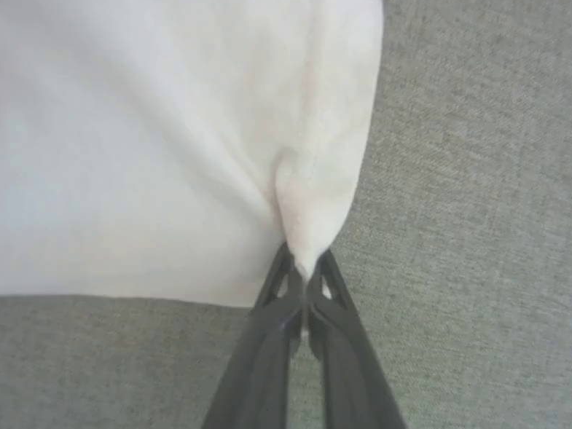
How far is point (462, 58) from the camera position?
0.330ft

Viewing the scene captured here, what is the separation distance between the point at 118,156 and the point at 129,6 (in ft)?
0.117

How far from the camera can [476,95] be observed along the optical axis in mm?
102

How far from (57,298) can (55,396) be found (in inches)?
1.05

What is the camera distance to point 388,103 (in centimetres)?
9.8

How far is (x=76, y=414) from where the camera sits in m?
0.093

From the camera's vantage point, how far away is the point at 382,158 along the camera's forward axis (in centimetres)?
9.8

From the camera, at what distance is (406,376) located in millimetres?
103

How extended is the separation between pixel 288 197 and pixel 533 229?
0.249 feet

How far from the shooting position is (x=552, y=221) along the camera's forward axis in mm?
108

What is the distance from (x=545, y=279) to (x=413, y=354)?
0.048m

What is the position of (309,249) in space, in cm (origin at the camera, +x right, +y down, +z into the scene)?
(0.6, 0.9, 9.3)

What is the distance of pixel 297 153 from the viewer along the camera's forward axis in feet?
0.308

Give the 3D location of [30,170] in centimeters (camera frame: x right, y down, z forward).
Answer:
(-6.3, -1.1, 8.8)

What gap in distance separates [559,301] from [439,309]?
0.137ft

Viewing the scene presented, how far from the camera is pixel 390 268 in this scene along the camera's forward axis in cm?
10.0

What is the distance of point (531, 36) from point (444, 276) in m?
0.076

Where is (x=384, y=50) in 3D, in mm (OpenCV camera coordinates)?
(27, -45, 97)
